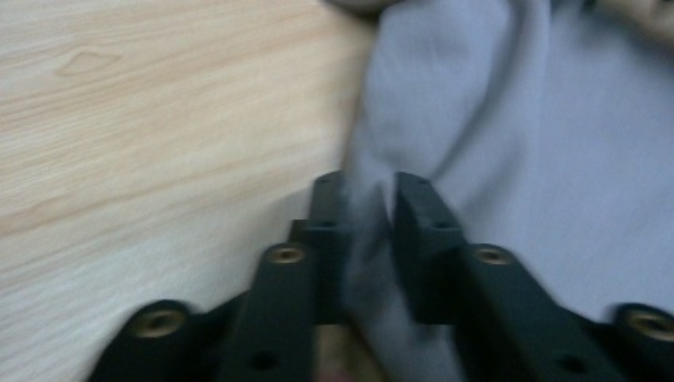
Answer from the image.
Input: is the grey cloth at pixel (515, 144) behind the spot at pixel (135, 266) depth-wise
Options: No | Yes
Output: Yes
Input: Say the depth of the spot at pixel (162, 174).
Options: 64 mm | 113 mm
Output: 113 mm
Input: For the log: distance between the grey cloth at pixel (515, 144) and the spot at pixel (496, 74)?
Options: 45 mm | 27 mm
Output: 45 mm
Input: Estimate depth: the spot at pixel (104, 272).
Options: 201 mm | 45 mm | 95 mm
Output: 95 mm
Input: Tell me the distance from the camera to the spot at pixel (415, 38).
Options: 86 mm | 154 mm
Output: 154 mm
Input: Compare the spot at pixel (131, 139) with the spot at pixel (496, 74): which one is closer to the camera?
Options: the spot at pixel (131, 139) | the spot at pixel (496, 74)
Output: the spot at pixel (131, 139)
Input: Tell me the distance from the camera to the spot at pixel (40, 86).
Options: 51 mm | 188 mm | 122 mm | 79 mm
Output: 122 mm
